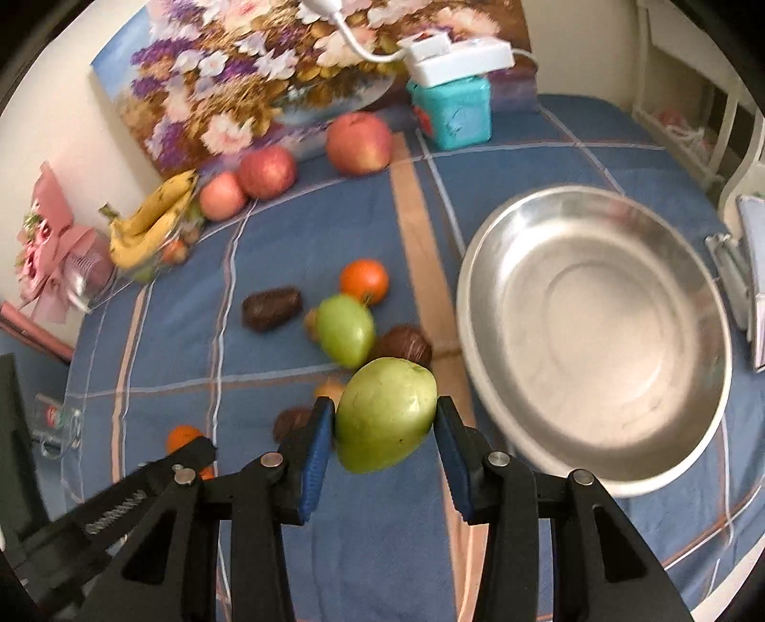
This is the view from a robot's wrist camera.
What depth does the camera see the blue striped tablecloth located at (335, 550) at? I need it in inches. 6.2 inches.
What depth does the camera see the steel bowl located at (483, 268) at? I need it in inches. 7.4 inches.
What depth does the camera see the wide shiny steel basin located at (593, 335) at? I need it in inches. 6.7 inches.
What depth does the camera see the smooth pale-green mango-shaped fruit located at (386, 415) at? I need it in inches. 4.2 inches.
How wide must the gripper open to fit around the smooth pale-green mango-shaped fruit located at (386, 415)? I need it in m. Around 0.039 metres across.
